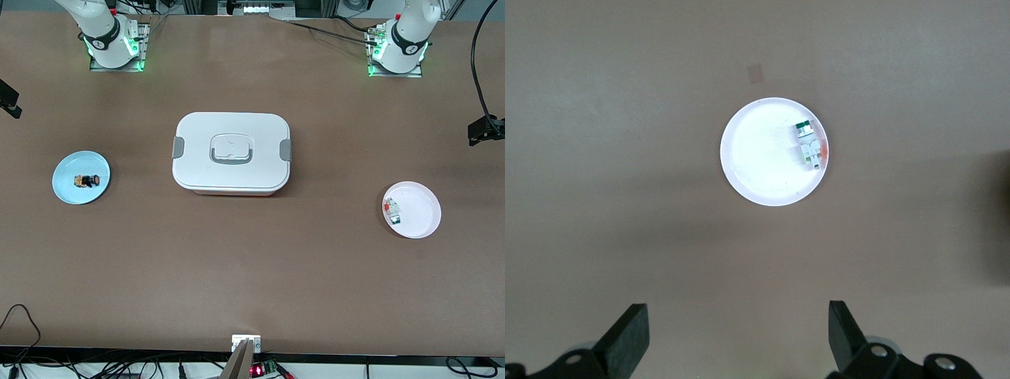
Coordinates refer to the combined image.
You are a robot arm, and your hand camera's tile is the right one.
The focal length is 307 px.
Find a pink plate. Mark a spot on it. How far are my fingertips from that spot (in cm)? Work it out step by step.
Where the fingertips would meet: pixel (740, 308), depth ≈ 16.4 cm
Pink plate: pixel (775, 151), depth ≈ 53.6 cm
Ahead = object depth − fingertip depth = 53.6 − 16.4 = 37.2 cm
Right of the fingertips ≈ 3.7 cm
Down from the fingertips ≈ -13.4 cm
Total distance = √(ahead² + right² + down²) = √(37.2² + 3.7² + (-13.4)²) = 39.7 cm
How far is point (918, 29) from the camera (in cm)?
47.7
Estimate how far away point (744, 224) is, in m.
0.573
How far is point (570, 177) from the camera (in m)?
0.574
